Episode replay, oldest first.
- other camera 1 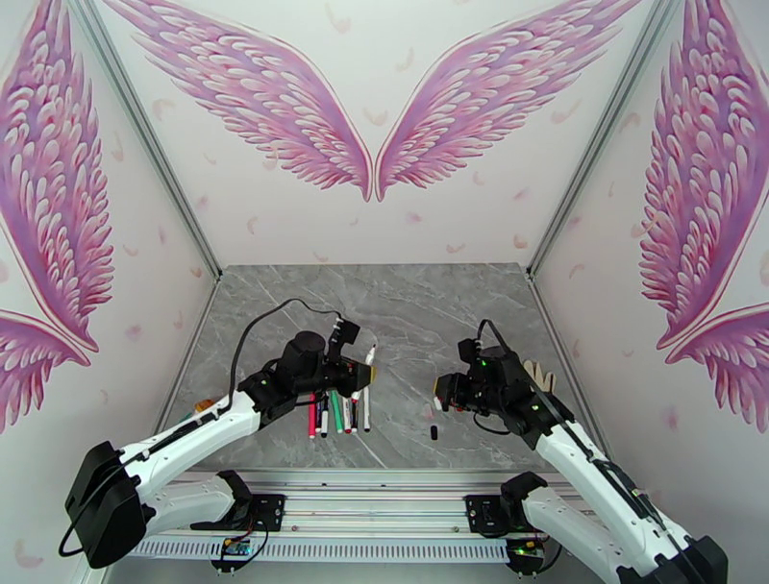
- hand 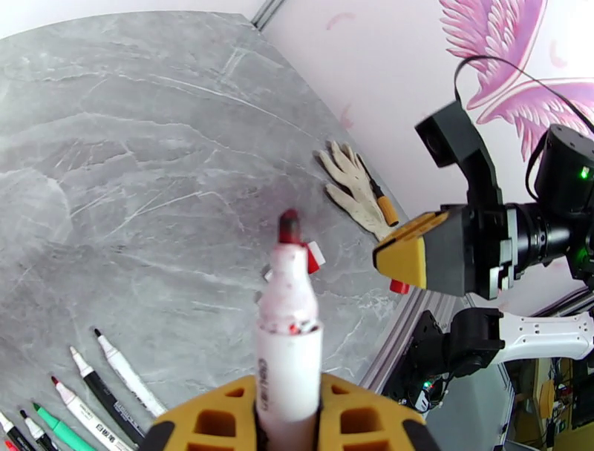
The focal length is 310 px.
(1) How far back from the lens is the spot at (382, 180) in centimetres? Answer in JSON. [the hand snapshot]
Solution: {"result_cm": 61.5}
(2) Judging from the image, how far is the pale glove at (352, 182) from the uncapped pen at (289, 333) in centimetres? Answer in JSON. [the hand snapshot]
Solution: {"result_cm": 47.7}
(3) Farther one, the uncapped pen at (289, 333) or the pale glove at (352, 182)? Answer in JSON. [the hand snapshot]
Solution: {"result": "pale glove"}
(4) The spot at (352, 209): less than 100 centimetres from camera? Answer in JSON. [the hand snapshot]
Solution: {"result": true}
